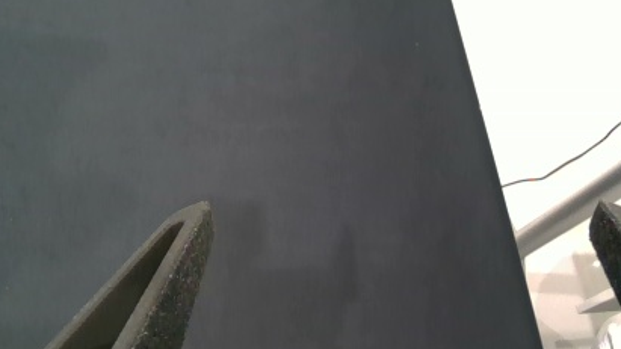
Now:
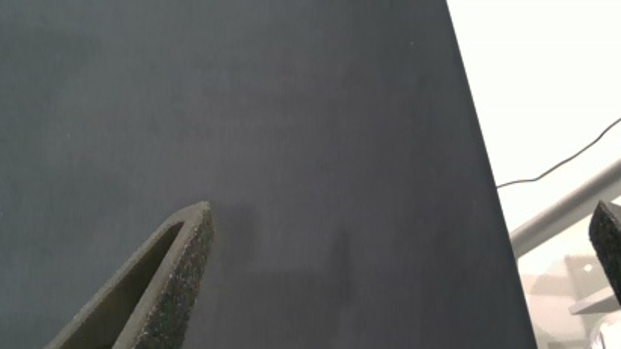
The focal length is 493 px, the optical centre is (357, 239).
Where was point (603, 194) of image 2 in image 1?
[610, 192]
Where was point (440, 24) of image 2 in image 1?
[445, 25]
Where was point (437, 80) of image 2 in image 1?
[442, 81]
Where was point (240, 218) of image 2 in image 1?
[246, 221]
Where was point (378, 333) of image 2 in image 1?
[383, 335]
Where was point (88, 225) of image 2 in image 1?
[95, 230]
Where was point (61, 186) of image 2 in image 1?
[68, 191]
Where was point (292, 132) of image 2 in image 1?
[297, 134]
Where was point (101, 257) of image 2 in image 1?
[109, 261]
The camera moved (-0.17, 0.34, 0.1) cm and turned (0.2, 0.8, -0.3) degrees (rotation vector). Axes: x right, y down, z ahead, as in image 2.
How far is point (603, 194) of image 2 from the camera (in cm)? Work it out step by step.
Same point in image 1: (610, 192)
Lens distortion: small
With the camera's turn undone = (610, 192) rotated by (-0.2, -0.8, 0.3) degrees = (602, 195)
Parallax in x = 602 - 603 = -1 px, too small to triangulate
Estimated depth: about 89.8 cm
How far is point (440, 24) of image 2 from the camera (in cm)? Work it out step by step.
Same point in image 1: (445, 25)
Lens distortion: small
With the camera's turn undone = (445, 25) rotated by (-0.2, -0.8, 0.3) degrees = (439, 28)
Parallax in y = 28 - 24 = 4 px, too small to triangulate
Estimated depth: about 53.0 cm
